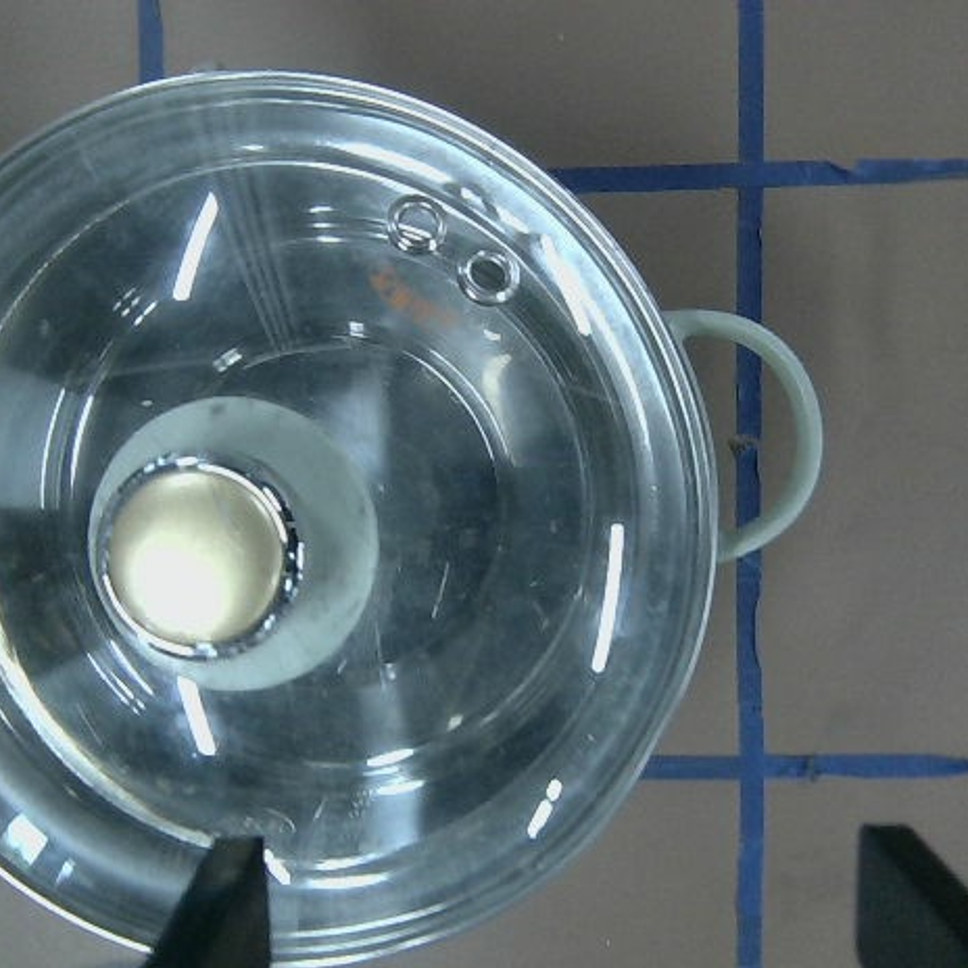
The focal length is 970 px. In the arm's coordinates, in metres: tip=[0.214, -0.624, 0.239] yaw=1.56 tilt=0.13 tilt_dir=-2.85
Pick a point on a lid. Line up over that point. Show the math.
Lid: pixel (274, 453)
Spot straight below the gripper: (541, 679)
Gap right in the picture ≈ -0.061 m
Gap up in the picture ≈ 0.070 m
Picture right, in the arm's axes = (cos(yaw), sin(yaw)) = (cos(1.56), sin(1.56)) = (0.011, 1.000)
Picture up, in the arm's axes = (-sin(yaw), cos(yaw)) = (-1.000, 0.011)
Move = gap right * picture right + gap up * picture up = -0.061 * (0.011, 1.000) + 0.070 * (-1.000, 0.011) = (-0.071, -0.060) m
Target = tip + move = (0.214, -0.624) + (-0.071, -0.060) = (0.143, -0.684) m
Length of the move = sqrt((-0.071)^2 + (-0.060)^2) = 0.093 m
Already lined up (within 0.02 m)? 0.093 >= 0.02, so no
